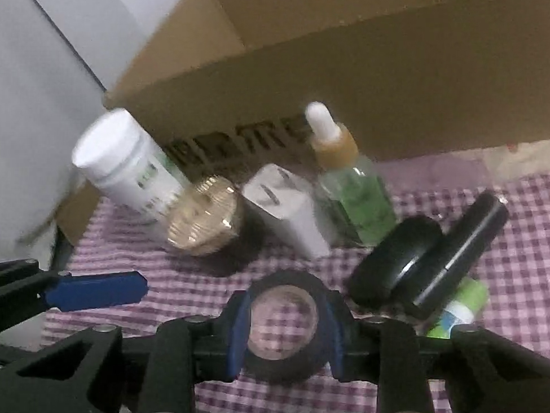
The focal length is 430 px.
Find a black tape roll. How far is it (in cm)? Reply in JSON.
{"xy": [300, 290], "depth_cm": 23.6}
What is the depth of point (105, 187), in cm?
25.7
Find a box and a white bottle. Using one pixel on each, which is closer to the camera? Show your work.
Box: at (426, 20), depth: about 18.5 cm
White bottle: at (115, 155), depth: about 24.6 cm
Comparison: 18.5 < 24.6
Answer: box
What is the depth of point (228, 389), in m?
0.223
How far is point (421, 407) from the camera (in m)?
0.059
